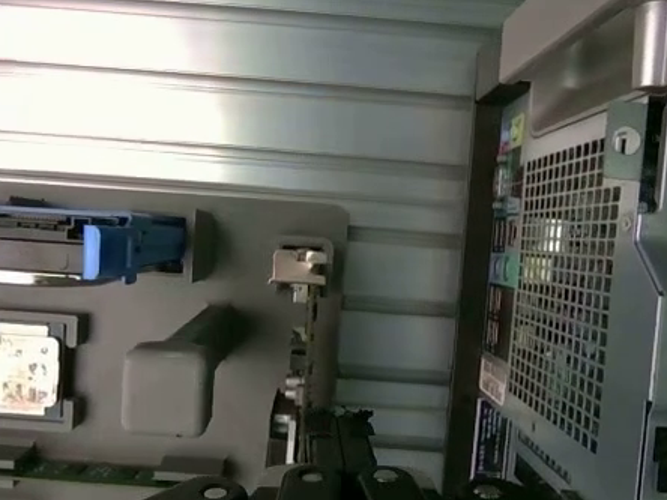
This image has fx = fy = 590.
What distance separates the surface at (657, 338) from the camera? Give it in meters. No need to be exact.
0.18 meters
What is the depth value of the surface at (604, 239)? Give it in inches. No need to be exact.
8 inches
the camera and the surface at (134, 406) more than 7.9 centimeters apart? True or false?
true
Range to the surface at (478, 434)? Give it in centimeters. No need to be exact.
33 centimeters
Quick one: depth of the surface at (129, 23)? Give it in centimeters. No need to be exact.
33 centimeters
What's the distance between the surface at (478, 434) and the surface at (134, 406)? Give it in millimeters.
209 millimeters
